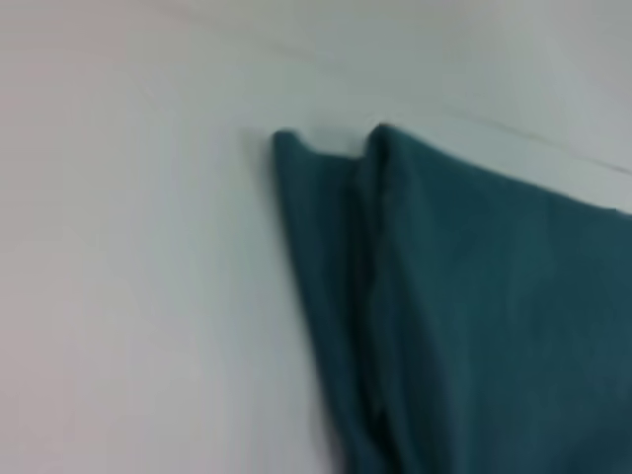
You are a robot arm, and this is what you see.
distance camera to the spot at (614, 117) ... 0.590 metres
distance camera to the spot at (286, 224) ... 0.294 metres
distance camera to the spot at (246, 364) ... 0.244 metres
distance camera to the spot at (516, 452) ... 0.284 metres
distance camera to the spot at (60, 357) ... 0.210 metres
distance camera to the spot at (156, 213) ... 0.262 metres
the spot at (614, 117)–the spot at (101, 287) distance ... 0.537 metres
